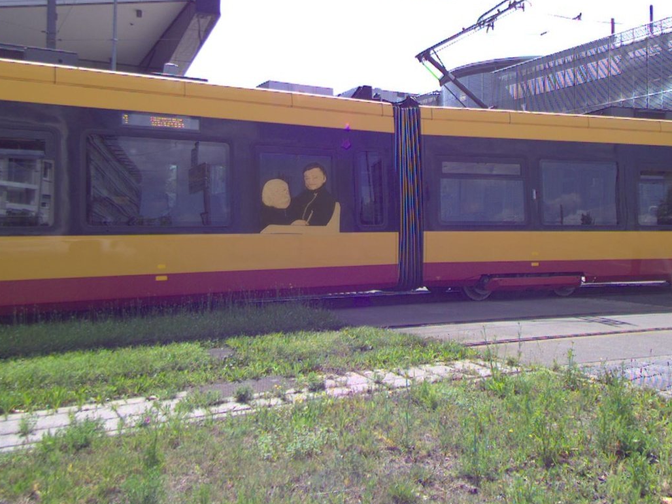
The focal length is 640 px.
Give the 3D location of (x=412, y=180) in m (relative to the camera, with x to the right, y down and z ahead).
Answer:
(1.30, -1.16, 10.81)

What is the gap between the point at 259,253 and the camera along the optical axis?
9.48 m

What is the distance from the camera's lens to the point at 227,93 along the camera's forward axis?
30.3ft

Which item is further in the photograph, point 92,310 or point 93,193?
point 92,310

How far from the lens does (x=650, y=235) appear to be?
40.0 ft

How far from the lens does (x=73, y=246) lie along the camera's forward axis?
8215 mm

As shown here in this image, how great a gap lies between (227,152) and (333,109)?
8.49ft

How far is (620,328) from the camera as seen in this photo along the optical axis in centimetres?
804

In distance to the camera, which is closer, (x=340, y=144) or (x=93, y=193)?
(x=93, y=193)

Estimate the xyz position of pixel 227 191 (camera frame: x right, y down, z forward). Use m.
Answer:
(-1.95, -1.04, 11.50)

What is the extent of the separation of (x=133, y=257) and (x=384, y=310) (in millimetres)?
3724

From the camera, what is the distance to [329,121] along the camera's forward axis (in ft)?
33.0

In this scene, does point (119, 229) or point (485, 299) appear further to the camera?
point (485, 299)

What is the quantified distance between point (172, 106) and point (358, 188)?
314 centimetres

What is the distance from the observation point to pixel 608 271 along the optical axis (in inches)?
474

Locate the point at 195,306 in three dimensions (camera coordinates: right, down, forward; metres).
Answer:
(-1.93, 0.72, 9.04)

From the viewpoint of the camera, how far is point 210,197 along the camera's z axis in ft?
38.1

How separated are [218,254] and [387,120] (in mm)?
3614

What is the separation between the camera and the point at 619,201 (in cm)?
1498

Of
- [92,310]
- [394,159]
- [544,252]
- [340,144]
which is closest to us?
[92,310]

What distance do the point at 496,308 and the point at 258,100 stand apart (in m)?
4.61

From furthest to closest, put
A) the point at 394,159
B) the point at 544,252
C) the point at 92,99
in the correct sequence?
the point at 544,252
the point at 394,159
the point at 92,99

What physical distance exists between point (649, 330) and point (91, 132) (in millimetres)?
7380
